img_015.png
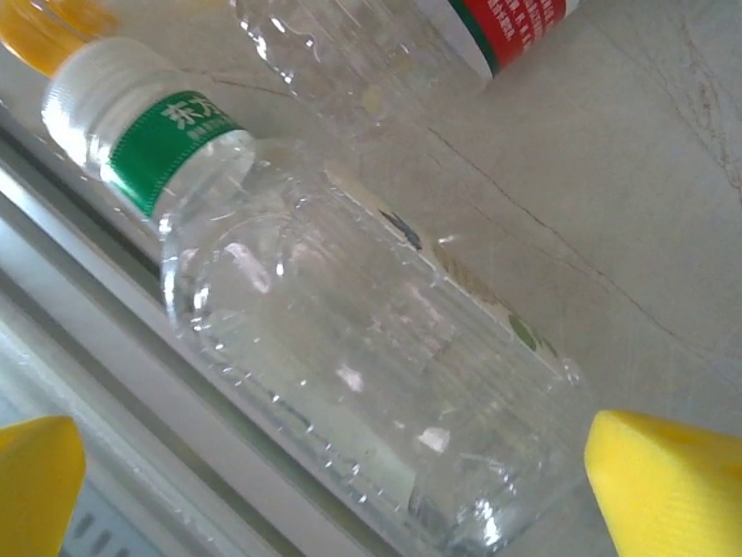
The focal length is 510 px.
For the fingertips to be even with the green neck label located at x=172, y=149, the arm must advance six centimetres.
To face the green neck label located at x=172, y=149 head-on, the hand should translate four centimetres to the left and four centimetres up.
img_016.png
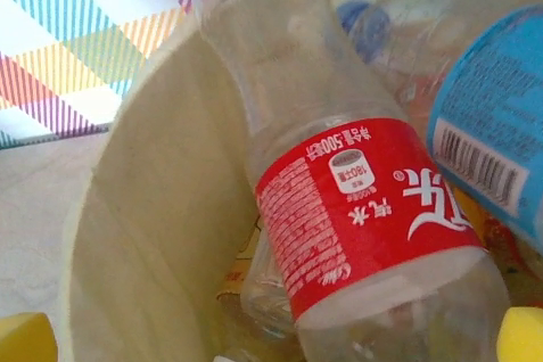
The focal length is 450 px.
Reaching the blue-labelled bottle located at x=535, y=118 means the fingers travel seven centimetres to the right, three centimetres up and five centimetres forward.
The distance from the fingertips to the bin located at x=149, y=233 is sixteen centimetres.
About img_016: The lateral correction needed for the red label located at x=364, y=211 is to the right.
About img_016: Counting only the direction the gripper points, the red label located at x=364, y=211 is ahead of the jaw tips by four centimetres.
